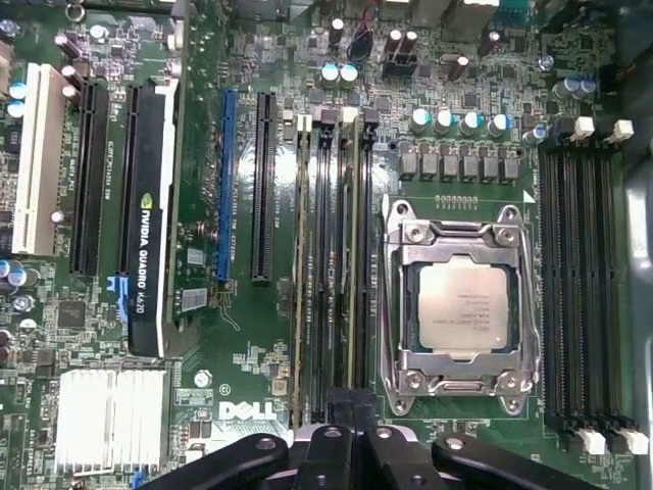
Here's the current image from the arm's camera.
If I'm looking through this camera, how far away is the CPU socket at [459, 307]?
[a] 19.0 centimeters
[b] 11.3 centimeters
a

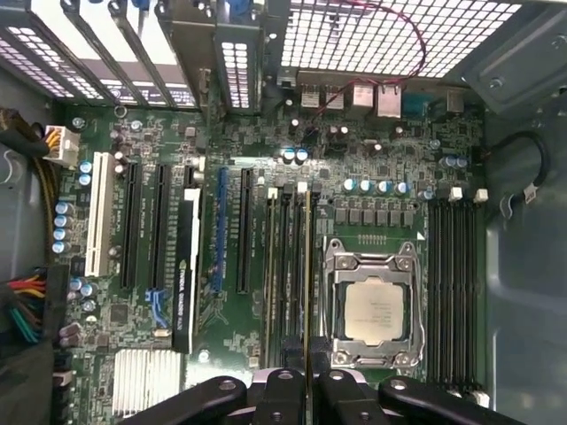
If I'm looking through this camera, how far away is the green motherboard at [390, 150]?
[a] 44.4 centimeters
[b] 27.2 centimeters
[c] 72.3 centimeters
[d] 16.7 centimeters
b

